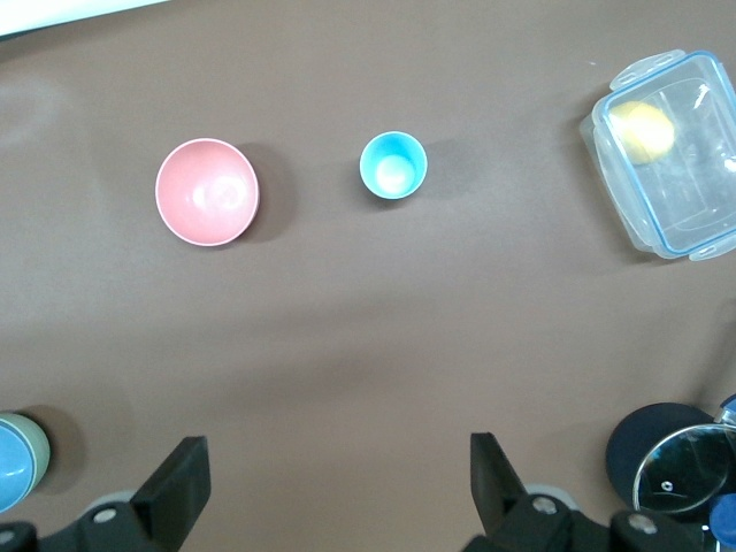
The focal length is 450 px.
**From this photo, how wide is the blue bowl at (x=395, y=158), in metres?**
0.082 m

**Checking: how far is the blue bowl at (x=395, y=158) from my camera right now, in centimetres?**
56.9 cm

